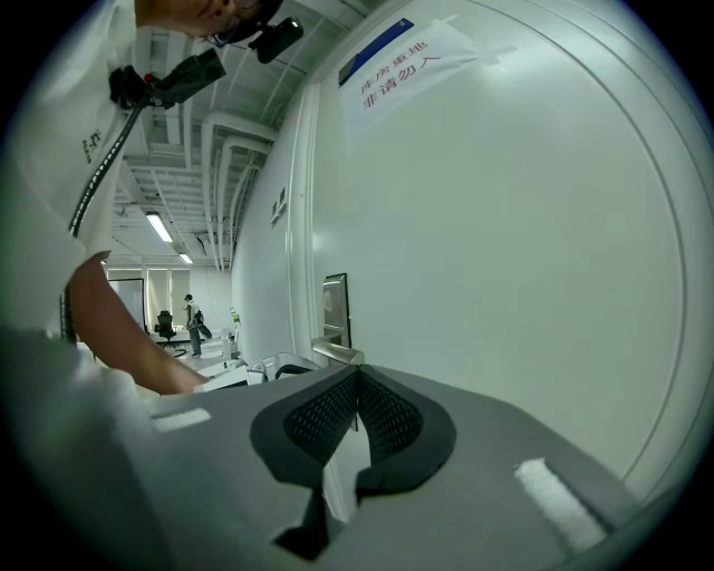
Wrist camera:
In three-dimensional space, how far apart are the point at <380, 144> and the point at <462, 305> in mm?
280 millimeters.

I'd like the distance from the camera to the point at <456, 228>. Use mm.
166 millimeters.

Is the camera closer to the point at <462, 305> than to the point at <245, 307>? (yes/no)
Yes.

Let me know the depth of the point at <421, 210>. Use mm.
197 millimeters.

